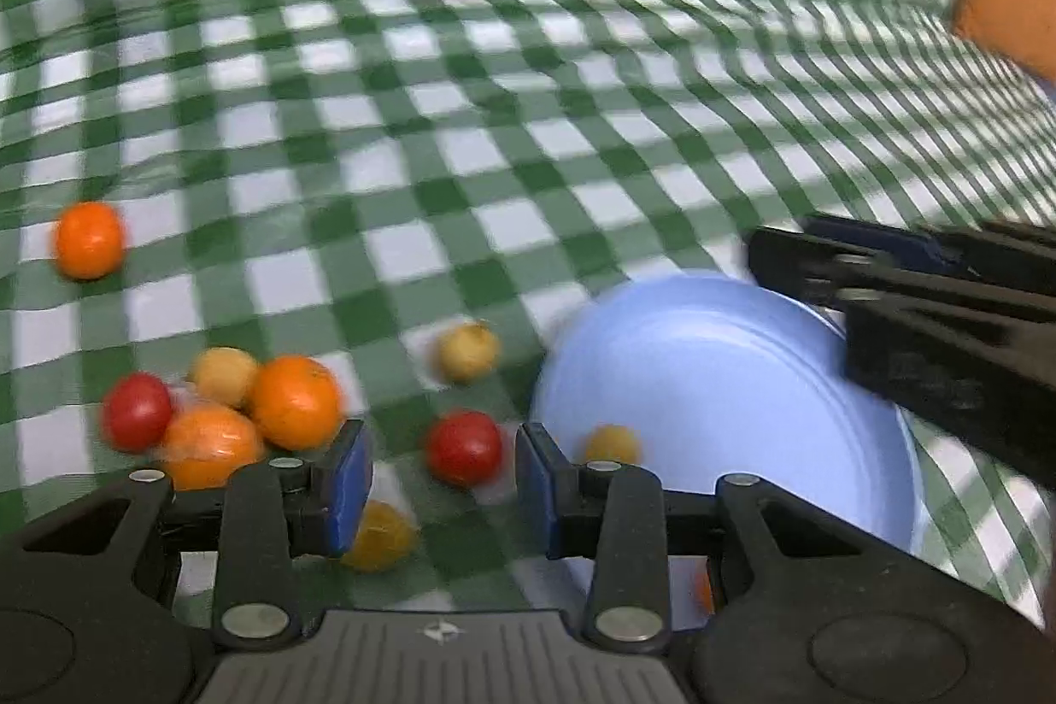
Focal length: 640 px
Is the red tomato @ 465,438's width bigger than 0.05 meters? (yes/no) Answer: no
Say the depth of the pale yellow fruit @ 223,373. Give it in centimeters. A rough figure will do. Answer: 25 centimeters
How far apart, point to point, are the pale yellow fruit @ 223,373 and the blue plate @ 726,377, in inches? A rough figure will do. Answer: 9 inches
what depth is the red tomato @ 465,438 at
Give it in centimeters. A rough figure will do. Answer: 24 centimeters
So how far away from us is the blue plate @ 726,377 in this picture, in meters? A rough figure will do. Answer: 0.29 meters
